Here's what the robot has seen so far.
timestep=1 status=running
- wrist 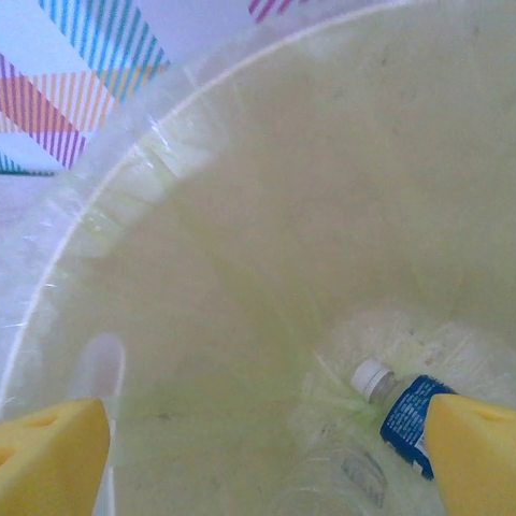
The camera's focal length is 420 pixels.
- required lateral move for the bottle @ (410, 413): right
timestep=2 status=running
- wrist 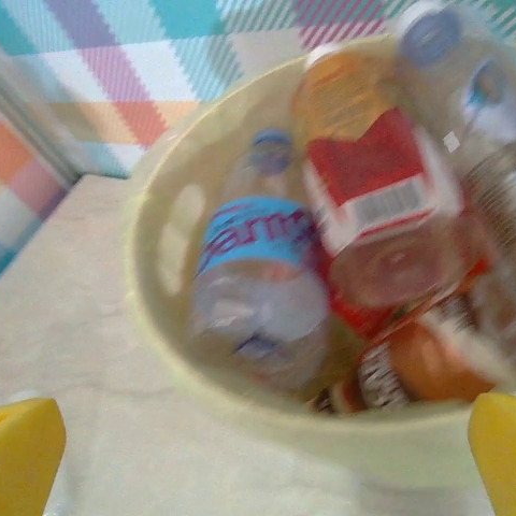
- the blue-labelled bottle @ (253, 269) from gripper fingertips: 10.9 cm
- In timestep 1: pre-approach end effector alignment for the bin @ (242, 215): left: 1.0 cm / up: 0.1 cm
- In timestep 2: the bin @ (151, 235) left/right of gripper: left
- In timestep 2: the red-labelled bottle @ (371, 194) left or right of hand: right
